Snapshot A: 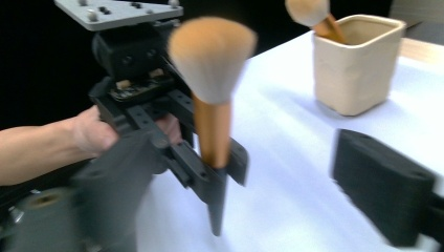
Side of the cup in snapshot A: right.
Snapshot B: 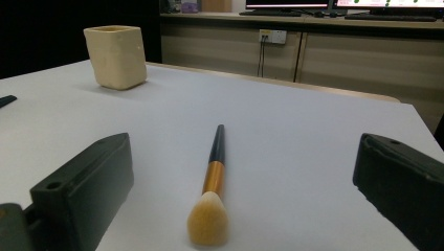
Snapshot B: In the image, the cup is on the left.
